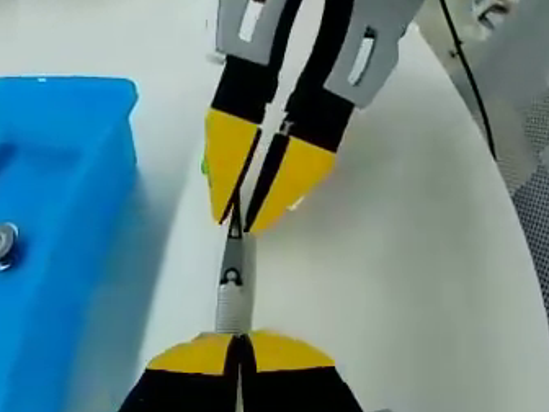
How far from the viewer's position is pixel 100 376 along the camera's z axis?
116mm

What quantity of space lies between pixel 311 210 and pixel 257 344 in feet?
0.304

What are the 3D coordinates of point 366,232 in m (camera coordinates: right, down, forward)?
(0.049, 0.015, 0.178)

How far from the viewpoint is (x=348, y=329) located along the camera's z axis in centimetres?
14.5

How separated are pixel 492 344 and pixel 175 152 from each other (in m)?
0.209

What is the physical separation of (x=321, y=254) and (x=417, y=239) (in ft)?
0.191

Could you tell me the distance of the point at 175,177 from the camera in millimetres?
184

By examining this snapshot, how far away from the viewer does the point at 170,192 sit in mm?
177

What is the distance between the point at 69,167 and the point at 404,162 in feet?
0.684

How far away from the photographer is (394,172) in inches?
8.23

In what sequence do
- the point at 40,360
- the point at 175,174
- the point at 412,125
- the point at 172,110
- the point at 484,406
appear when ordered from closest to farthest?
the point at 40,360, the point at 484,406, the point at 175,174, the point at 172,110, the point at 412,125

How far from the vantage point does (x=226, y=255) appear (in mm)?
153

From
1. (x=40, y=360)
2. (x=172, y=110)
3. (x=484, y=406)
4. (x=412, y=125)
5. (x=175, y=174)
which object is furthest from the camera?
(x=412, y=125)

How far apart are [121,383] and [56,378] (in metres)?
0.027

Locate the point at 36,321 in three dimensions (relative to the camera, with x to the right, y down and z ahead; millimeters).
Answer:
(-74, 39, 87)

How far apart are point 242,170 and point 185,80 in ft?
0.455

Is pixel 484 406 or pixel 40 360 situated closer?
pixel 40 360

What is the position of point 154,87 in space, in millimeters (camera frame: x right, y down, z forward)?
(-87, -86, 231)

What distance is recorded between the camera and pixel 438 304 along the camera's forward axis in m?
0.157

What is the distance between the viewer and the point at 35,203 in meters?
0.155

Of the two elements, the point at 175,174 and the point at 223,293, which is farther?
the point at 175,174

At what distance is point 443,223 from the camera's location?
0.622 feet
